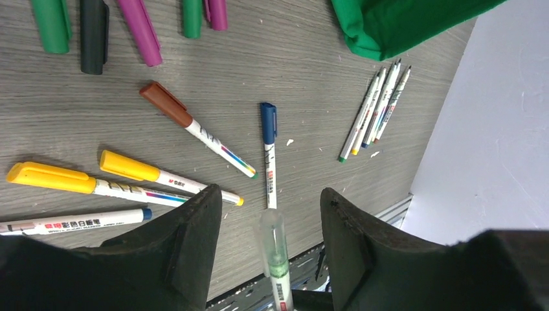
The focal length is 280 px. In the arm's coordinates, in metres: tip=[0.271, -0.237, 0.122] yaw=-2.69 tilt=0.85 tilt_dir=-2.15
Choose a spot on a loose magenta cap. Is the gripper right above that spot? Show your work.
Loose magenta cap: at (140, 32)
Where the gripper would land: (176, 135)
Offset right in the picture ≈ -0.017 m
Offset up in the picture ≈ 0.075 m
Picture right, in the arm's axes = (cos(yaw), sin(yaw)) = (cos(-2.69), sin(-2.69)) = (-0.900, -0.436)
Picture up, in the arm's axes = (-sin(yaw), cos(yaw)) = (0.436, -0.900)
Move = offset right × picture right + offset up × picture up = -0.017 × (-0.900, -0.436) + 0.075 × (0.436, -0.900) = (0.048, -0.060) m
New position = tip + move = (0.271, -0.237) + (0.048, -0.060) = (0.319, -0.297) m
Length of the move = √(0.048² + (-0.060)²) = 0.077 m
Lined up (within 0.02 m)? 0.077 ≥ 0.02, so no
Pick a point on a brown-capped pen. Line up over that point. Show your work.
Brown-capped pen: at (166, 103)
Where the gripper would land: (176, 135)
Offset right in the picture ≈ -0.008 m
Offset up in the picture ≈ 0.029 m
Picture right, in the arm's axes = (cos(yaw), sin(yaw)) = (cos(-2.69), sin(-2.69)) = (-0.900, -0.436)
Picture up, in the arm's axes = (-sin(yaw), cos(yaw)) = (0.436, -0.900)
Move = offset right × picture right + offset up × picture up = -0.008 × (-0.900, -0.436) + 0.029 × (0.436, -0.900) = (0.020, -0.023) m
New position = tip + move = (0.271, -0.237) + (0.020, -0.023) = (0.291, -0.260) m
Length of the move = √(0.020² + (-0.023)²) = 0.030 m
Lined up before the move (within 0.02 m)? 0.030 ≥ 0.02, so no
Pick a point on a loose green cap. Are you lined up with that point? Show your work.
Loose green cap: at (52, 26)
Where the gripper would land: (176, 135)
Offset right in the picture ≈ -0.059 m
Offset up in the picture ≈ 0.080 m
Picture right, in the arm's axes = (cos(yaw), sin(yaw)) = (cos(-2.69), sin(-2.69)) = (-0.900, -0.436)
Picture up, in the arm's axes = (-sin(yaw), cos(yaw)) = (0.436, -0.900)
Move = offset right × picture right + offset up × picture up = -0.059 × (-0.900, -0.436) + 0.080 × (0.436, -0.900) = (0.088, -0.046) m
New position = tip + move = (0.271, -0.237) + (0.088, -0.046) = (0.359, -0.283) m
Length of the move = √(0.088² + (-0.046)²) = 0.099 m
Lined up (within 0.02 m)? 0.099 ≥ 0.02, so no
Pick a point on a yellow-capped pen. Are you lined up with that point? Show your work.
Yellow-capped pen: at (52, 179)
Where the gripper would land: (176, 135)
Offset right in the picture ≈ -0.083 m
Offset up in the picture ≈ -0.001 m
Picture right, in the arm's axes = (cos(yaw), sin(yaw)) = (cos(-2.69), sin(-2.69)) = (-0.900, -0.436)
Picture up, in the arm's axes = (-sin(yaw), cos(yaw)) = (0.436, -0.900)
Move = offset right × picture right + offset up × picture up = -0.083 × (-0.900, -0.436) + (-0.001) × (0.436, -0.900) = (0.074, 0.037) m
New position = tip + move = (0.271, -0.237) + (0.074, 0.037) = (0.345, -0.200) m
Length of the move = √(0.074² + 0.037²) = 0.083 m
Lined up (within 0.02 m)? 0.083 ≥ 0.02, so no
